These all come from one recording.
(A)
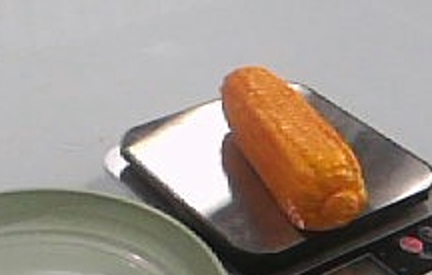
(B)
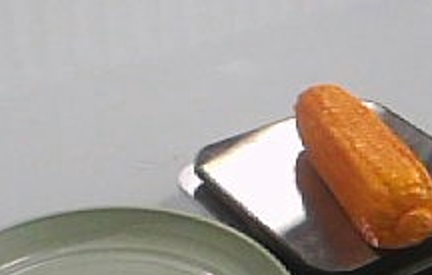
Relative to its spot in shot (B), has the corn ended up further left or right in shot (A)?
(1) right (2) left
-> 2
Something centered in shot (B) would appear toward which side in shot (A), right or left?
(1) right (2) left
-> 2
